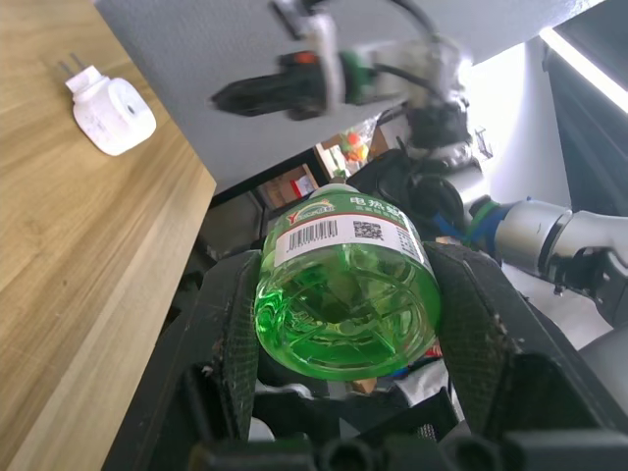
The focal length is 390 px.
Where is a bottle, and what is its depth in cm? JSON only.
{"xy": [347, 299], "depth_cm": 8.6}
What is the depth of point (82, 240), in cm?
30.6
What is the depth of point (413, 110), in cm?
35.1
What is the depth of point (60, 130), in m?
0.33
